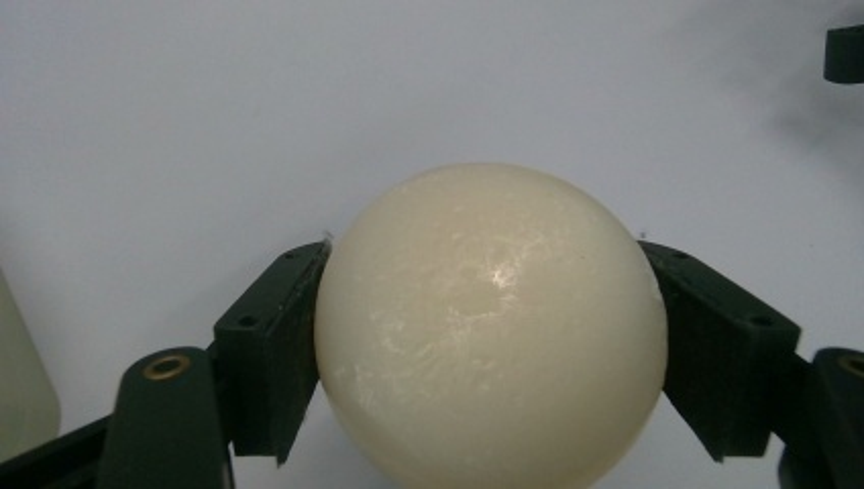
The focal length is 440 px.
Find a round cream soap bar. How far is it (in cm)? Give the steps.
Pixel: (490, 320)
Opposite edges: (316, 326), (665, 326)
Size in the image = 665 - 316 = 349 px
Actual size: about 6.1 cm
Distance = focal length * actual size / size in the image = 440 * 6.1 / 349 = 7.7 cm
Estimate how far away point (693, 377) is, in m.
0.077
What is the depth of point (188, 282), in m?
0.170
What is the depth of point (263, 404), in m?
0.068
